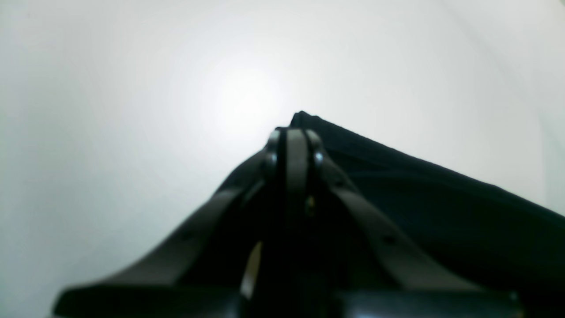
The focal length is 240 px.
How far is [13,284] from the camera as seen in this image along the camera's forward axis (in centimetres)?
14.5

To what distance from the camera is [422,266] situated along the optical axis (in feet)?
0.18

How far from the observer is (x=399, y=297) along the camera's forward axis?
1.54 inches

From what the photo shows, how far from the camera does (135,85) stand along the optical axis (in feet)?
0.59

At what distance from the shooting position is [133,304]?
38mm

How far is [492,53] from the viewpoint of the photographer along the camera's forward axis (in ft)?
0.83

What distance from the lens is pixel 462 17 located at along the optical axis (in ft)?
0.84

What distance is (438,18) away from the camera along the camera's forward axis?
0.25 m
